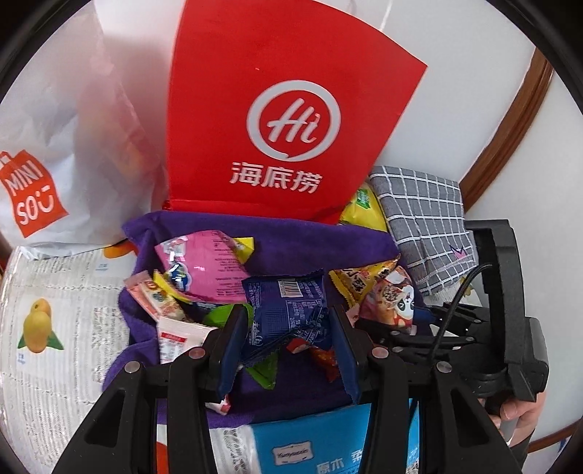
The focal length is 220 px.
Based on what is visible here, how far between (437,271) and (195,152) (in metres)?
0.384

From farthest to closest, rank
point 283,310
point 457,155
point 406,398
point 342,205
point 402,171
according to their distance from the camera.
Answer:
point 457,155, point 402,171, point 342,205, point 283,310, point 406,398

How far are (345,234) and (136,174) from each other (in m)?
0.268

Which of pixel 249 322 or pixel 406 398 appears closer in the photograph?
pixel 406 398

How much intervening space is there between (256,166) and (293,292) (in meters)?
0.141

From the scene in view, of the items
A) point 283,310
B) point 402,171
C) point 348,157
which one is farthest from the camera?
point 402,171

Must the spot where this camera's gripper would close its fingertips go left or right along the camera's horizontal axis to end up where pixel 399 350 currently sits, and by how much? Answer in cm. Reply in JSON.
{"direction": "right", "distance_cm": 7.4}

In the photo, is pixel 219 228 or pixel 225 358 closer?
pixel 225 358

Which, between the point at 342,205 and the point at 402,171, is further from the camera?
the point at 402,171

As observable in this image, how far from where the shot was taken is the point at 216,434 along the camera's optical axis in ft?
0.452

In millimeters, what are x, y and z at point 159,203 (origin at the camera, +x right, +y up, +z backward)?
(-156, 60, -238)

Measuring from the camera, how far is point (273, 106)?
0.158 metres

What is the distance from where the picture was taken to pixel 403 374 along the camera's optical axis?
6.1 cm

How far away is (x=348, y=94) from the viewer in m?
0.156

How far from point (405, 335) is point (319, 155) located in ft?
0.593

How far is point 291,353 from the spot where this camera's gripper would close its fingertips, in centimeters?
9.7

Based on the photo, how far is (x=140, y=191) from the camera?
19.6 centimetres

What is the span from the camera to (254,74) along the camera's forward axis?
0.130 m

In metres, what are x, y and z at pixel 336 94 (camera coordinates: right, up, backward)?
(0.043, 0.137, -0.156)

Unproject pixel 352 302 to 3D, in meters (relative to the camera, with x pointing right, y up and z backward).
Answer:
(0.077, -0.058, -0.251)

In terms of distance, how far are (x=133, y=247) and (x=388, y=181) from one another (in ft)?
1.265

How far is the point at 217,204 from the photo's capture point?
0.236 m

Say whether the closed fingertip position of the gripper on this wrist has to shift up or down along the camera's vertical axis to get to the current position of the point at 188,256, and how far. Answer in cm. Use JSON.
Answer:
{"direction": "up", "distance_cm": 3.2}

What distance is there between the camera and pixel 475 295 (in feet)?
1.240

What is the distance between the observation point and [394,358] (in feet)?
0.230

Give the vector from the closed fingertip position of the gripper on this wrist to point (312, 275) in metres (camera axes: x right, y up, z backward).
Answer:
(0.015, 0.021, -0.003)

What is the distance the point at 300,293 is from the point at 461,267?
43.0 centimetres
